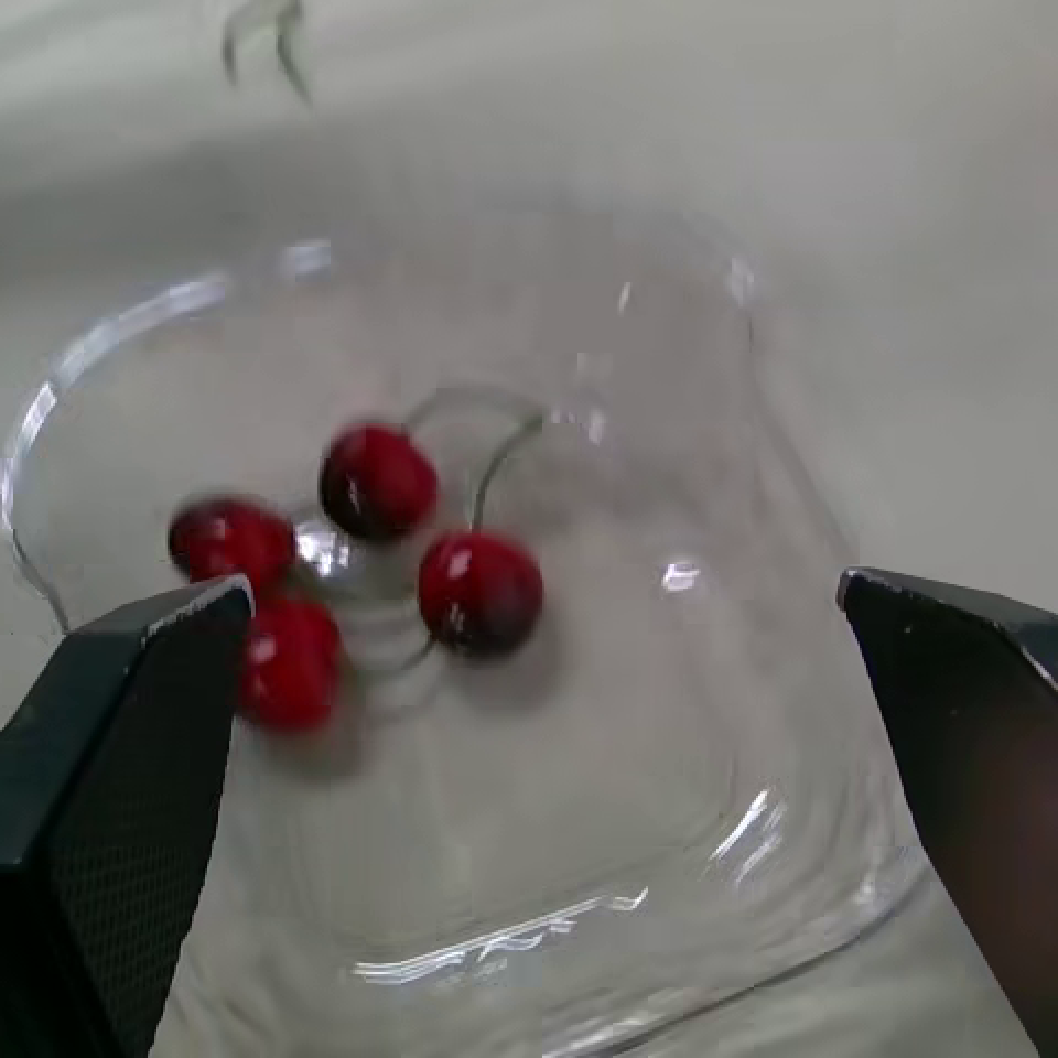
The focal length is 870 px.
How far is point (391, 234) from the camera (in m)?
0.276
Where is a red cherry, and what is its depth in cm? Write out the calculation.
Position in the image: (479, 583)
Edge pixels: (419, 594), (543, 594)
Size in pixels = 543 - 419 = 124 px
Actual size ≈ 2.9 cm
Distance from the camera = focal length × actual size / size in pixels = 870 × 2.9 / 124 = 20.3 cm
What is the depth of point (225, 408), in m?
0.255
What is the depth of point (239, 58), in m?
0.318
